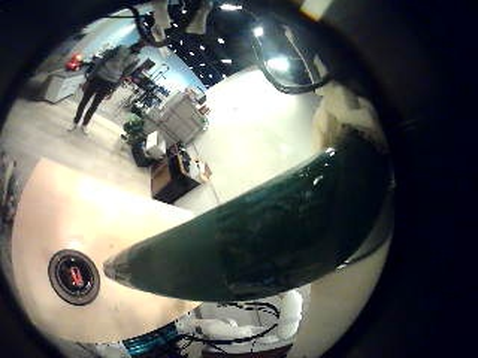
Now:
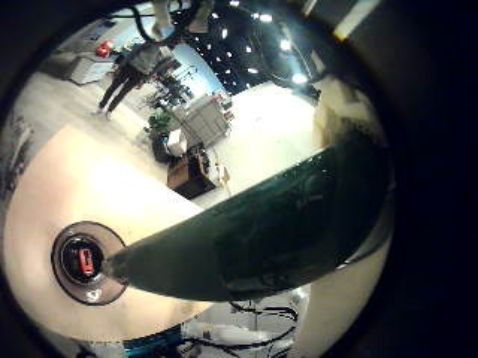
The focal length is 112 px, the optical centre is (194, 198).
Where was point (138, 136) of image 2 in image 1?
[116, 145]
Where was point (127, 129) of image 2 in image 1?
[105, 139]
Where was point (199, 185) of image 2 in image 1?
[182, 184]
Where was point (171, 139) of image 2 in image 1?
[149, 143]
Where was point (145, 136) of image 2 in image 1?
[123, 143]
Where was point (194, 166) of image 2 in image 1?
[176, 166]
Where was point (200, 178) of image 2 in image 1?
[182, 177]
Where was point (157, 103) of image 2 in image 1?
[133, 106]
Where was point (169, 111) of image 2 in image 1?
[144, 114]
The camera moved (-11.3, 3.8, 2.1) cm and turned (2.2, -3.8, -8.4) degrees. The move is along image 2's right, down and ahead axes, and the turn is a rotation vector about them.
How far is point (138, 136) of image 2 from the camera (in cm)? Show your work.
Same point in image 1: (116, 145)
Lens distortion: too large to triangulate
Depth ≈ 167.4 cm
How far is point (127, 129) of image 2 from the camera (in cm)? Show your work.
Same point in image 1: (105, 139)
Lens distortion: too large to triangulate
Depth ≈ 150.9 cm
